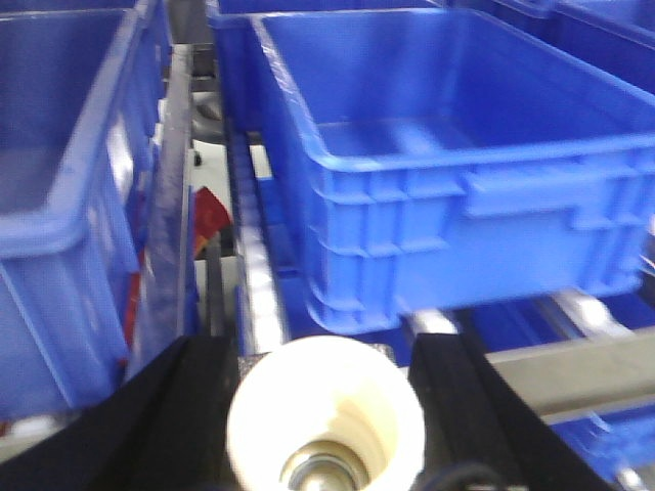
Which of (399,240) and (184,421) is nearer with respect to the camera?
(184,421)

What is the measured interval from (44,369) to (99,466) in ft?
1.055

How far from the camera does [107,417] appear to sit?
8.4cm

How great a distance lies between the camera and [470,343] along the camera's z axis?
4.39 inches

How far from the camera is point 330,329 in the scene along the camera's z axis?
0.442 metres

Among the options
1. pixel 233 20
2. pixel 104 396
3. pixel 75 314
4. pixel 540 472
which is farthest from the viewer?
pixel 233 20

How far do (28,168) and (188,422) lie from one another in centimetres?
67.6

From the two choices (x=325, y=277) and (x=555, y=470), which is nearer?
(x=555, y=470)

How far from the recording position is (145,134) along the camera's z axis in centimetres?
59.2

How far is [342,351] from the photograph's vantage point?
119mm

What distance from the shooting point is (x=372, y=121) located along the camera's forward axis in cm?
77.8

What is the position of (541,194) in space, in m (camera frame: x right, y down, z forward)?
(0.170, -0.021, 0.385)

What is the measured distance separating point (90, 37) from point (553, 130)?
55.7 cm

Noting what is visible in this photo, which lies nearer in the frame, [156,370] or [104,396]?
[156,370]

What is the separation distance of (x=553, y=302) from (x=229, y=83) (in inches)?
18.28

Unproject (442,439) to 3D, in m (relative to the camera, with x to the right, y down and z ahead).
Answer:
(0.022, 0.037, 0.087)

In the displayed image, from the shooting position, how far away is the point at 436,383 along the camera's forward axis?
9.9cm

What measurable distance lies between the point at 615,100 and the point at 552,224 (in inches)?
6.34

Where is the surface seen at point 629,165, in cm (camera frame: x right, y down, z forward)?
(24.6, -4.6, 40.1)

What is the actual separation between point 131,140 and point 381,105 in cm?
40.1

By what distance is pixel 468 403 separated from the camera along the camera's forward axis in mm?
92

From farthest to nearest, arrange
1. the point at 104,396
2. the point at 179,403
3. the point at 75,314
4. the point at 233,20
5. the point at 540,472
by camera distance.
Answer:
the point at 233,20 > the point at 104,396 > the point at 75,314 > the point at 179,403 > the point at 540,472

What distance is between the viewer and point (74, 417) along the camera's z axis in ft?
1.228
